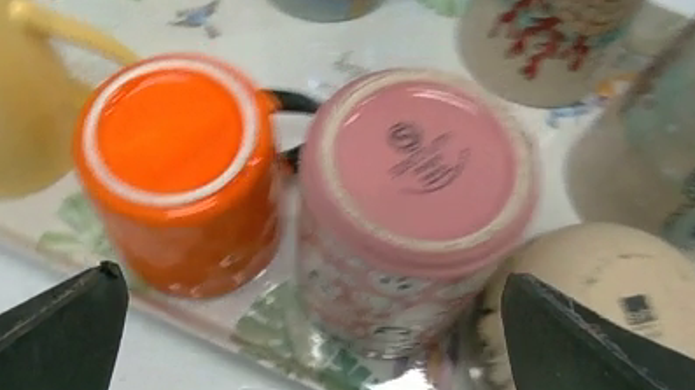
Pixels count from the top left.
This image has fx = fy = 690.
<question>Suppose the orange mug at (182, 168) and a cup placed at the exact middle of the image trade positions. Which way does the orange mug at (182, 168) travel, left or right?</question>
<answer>right</answer>
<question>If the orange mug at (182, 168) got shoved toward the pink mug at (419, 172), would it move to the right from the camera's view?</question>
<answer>yes</answer>
